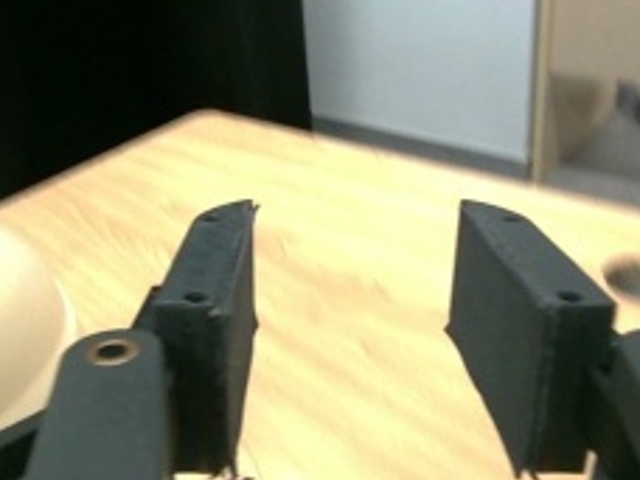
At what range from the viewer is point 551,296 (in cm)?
7.5

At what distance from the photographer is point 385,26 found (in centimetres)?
172.8

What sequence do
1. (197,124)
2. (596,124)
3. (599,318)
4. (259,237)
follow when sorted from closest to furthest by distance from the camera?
(599,318) → (259,237) → (197,124) → (596,124)

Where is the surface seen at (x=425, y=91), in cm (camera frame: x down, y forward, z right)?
(-43.0, 174.7, 30.2)

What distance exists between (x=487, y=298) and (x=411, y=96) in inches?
69.75

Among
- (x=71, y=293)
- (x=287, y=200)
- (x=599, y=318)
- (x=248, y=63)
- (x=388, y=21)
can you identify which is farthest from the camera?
(x=388, y=21)

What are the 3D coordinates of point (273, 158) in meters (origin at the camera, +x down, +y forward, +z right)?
(-0.085, 0.629, -0.048)

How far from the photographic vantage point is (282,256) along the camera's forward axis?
47.7cm

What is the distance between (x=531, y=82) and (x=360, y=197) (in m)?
1.164

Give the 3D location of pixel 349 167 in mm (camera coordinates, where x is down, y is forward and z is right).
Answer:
(-71, 592, 28)

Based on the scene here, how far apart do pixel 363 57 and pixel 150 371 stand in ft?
6.105

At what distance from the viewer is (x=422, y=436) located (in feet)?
1.053

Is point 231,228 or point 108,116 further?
point 108,116

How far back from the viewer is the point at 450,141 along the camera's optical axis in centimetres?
177.5

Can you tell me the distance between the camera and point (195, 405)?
0.248 ft

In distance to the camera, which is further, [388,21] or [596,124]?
[596,124]

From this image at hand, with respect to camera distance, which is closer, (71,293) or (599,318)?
(599,318)

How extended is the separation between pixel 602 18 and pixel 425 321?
1259 mm

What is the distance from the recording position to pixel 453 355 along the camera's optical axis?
1.202 feet

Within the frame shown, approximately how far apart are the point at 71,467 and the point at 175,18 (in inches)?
70.53

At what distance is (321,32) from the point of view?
6.196 ft

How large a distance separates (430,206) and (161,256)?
8.92 inches

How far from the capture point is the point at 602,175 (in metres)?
1.656
